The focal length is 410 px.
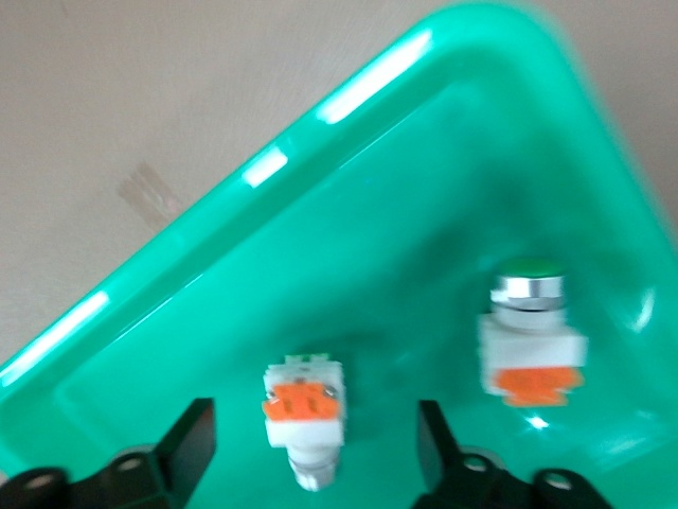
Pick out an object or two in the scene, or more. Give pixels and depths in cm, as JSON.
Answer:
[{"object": "white-bodied green button", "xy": [305, 407], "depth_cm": 18.8}]

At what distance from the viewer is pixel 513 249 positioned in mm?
187

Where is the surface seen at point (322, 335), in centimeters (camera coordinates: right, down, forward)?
(-1.0, 3.9, 20.9)

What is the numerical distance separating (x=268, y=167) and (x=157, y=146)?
7.2 centimetres

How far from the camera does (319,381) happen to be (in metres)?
0.190

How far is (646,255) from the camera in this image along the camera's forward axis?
16.3cm

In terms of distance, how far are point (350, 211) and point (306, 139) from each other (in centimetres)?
5.0

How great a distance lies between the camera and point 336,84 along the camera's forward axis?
171 millimetres

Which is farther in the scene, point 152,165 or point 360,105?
point 152,165

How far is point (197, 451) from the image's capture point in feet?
0.444

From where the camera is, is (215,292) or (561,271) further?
(215,292)

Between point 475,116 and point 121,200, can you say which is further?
point 121,200

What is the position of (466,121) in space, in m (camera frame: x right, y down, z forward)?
(0.052, -0.057, 0.171)

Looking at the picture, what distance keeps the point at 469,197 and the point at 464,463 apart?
0.367 ft

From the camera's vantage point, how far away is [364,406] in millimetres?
220

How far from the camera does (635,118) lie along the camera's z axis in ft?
0.550

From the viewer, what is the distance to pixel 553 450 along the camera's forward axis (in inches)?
8.64

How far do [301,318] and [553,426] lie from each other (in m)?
0.145
